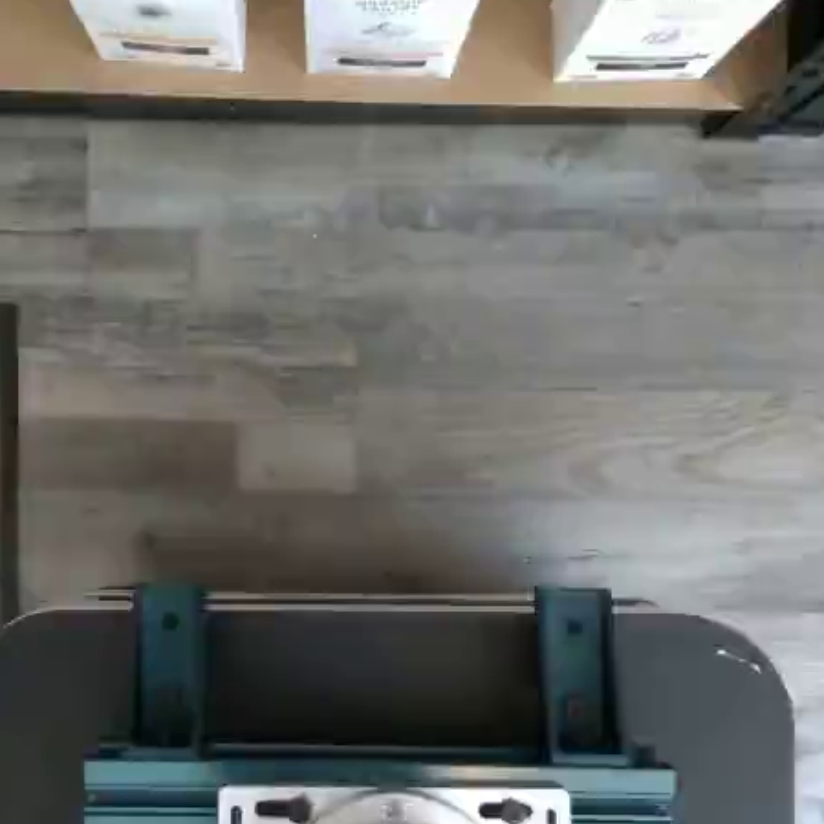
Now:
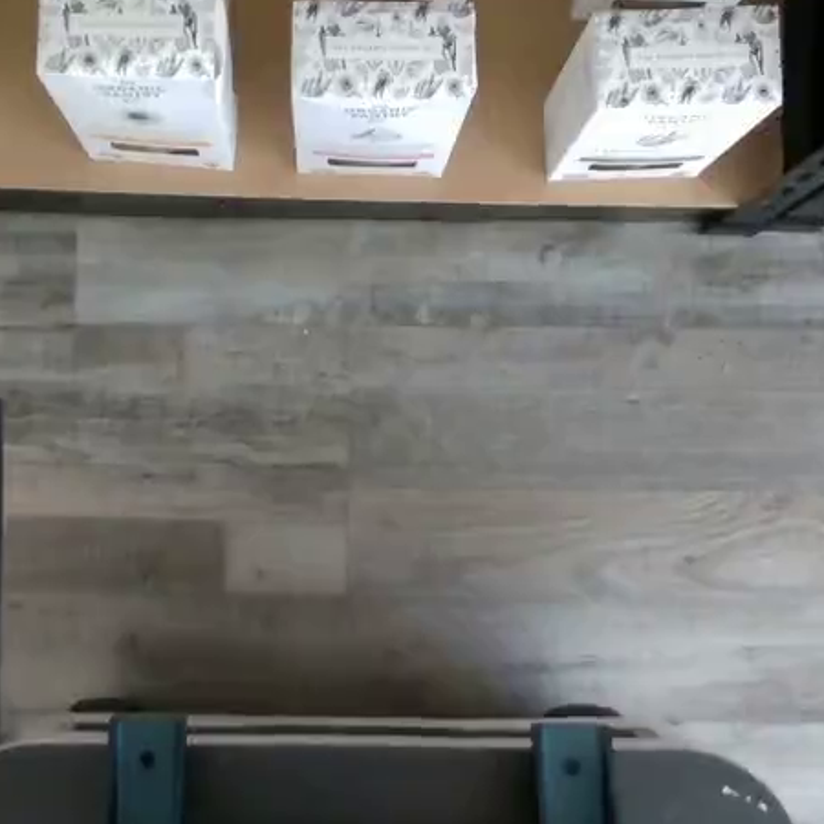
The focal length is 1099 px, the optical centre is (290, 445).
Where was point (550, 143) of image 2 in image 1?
[557, 40]
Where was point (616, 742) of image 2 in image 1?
[616, 608]
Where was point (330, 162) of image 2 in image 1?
[340, 61]
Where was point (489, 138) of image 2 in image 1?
[498, 35]
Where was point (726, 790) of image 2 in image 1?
[720, 651]
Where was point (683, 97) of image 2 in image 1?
out of view
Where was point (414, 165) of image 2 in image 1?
[424, 64]
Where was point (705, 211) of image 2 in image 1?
[711, 114]
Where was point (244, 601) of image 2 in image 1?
[255, 499]
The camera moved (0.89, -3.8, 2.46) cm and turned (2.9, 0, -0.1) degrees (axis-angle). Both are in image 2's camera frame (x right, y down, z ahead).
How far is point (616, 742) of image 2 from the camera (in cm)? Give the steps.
In image 1: (616, 608)
Lens distortion: small
Corrected for the turn = (616, 608) rotated by (-2.9, 0, 0.1) degrees = (619, 666)
Shift in y = 666 - 742 = -76 px
Pixels from centre = 666 - 445 = 221 px
Depth = (focal length * move down - pixels from centre * move ahead) / shift = (1099 * (-3.8) - 221 * 2.46) / (-76) = (-4176.2 - 543.66) / (-76) = -4719.86 / (-76) = 62.1 cm
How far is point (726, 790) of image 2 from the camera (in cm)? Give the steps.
In image 1: (720, 651)
Lens distortion: small
Corrected for the turn = (720, 651) rotated by (-2.9, 0, 0.1) degrees = (724, 710)
Shift in y = 710 - 790 = -80 px
Pixels from centre = 710 - 445 = 265 px
Depth = (focal length * move down - pixels from centre * move ahead) / shift = (1099 * (-3.8) - 265 * 2.46) / (-80) = (-4176.2 - 651.9) / (-80) = -4828.1 / (-80) = 60.4 cm
